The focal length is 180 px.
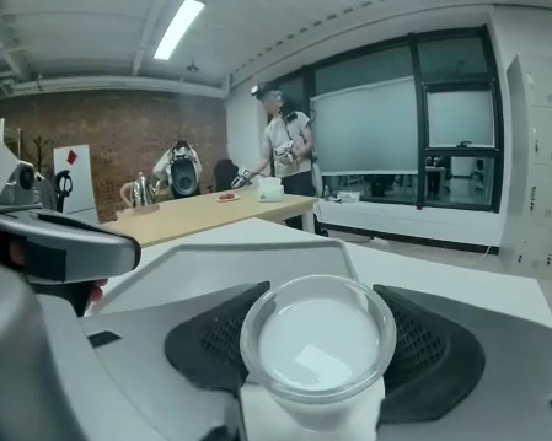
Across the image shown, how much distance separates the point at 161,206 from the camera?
1.24 meters

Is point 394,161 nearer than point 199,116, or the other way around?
point 394,161

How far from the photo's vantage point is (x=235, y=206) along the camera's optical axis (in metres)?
1.02

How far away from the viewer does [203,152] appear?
3778 millimetres

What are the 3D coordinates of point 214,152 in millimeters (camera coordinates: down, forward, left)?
(-1433, 3931, 1382)

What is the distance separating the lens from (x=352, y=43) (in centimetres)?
171.0

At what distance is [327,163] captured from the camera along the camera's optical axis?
108.75 inches

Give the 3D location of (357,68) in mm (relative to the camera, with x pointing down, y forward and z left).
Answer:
(-2166, 1931, -1047)

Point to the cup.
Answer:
(316,348)

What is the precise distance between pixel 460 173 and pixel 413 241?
1.01 metres

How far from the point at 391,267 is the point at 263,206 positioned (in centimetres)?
72.9

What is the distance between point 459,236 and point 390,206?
0.91m

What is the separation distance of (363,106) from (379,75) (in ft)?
1.60

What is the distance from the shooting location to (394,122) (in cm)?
182.3

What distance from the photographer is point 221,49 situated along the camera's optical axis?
2327 mm

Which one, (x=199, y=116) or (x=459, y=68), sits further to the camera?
(x=199, y=116)

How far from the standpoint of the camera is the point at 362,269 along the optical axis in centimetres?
30.3

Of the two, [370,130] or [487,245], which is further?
[370,130]
